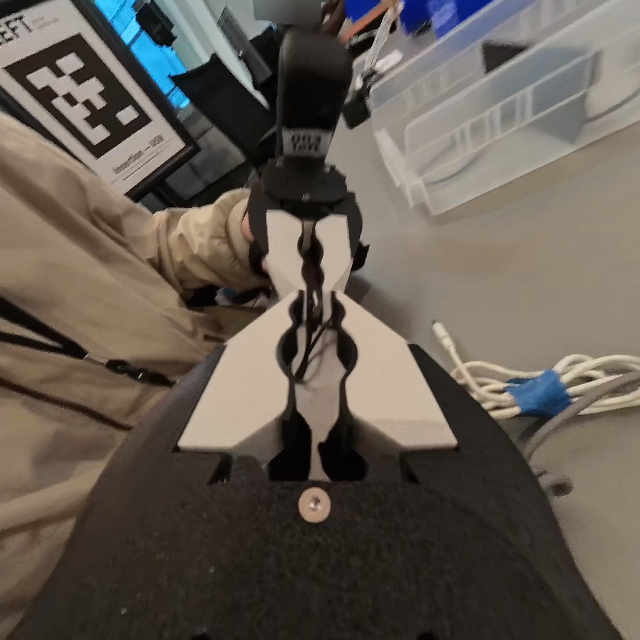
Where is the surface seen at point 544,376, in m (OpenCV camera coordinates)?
(0.117, 0.030, 0.141)

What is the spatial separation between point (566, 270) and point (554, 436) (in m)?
0.118

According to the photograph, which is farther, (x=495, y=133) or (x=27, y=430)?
(x=495, y=133)

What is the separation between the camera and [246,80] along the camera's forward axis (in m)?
4.022

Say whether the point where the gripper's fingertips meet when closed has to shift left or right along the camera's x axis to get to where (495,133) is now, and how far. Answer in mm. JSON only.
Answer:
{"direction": "right", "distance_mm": 153}

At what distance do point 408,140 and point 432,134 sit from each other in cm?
2.0

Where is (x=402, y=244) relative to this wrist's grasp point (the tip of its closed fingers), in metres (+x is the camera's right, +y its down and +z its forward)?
(0.092, -0.068, 0.144)

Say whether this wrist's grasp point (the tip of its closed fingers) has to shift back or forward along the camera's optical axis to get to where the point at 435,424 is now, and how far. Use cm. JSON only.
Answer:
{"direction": "back", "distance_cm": 8.4}

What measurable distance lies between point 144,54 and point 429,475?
5727 mm

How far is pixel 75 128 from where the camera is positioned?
1.631 ft

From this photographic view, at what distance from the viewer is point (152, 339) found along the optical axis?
31.3cm

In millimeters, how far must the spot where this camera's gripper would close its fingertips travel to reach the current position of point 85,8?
766

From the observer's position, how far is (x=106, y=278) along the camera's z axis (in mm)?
302

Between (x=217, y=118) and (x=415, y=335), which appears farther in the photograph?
(x=217, y=118)

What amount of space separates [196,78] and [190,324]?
124.2 centimetres

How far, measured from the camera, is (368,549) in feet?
0.144

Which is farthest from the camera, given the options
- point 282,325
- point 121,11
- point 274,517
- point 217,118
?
point 121,11

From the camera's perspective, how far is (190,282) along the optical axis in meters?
0.397

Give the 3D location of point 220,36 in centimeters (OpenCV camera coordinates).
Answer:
(-140.4, -400.5, 378.9)

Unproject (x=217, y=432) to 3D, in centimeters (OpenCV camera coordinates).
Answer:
(-2.5, 2.8, 6.6)

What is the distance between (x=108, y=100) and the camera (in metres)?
0.522

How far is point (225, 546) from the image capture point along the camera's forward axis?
45mm

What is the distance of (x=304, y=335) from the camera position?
263 millimetres

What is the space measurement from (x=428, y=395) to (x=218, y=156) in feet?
15.903

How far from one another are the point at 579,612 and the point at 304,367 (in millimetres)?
219

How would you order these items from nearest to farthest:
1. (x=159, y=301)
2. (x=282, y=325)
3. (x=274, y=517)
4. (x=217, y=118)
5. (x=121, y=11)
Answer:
(x=274, y=517), (x=282, y=325), (x=159, y=301), (x=217, y=118), (x=121, y=11)

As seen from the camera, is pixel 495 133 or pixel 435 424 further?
pixel 495 133
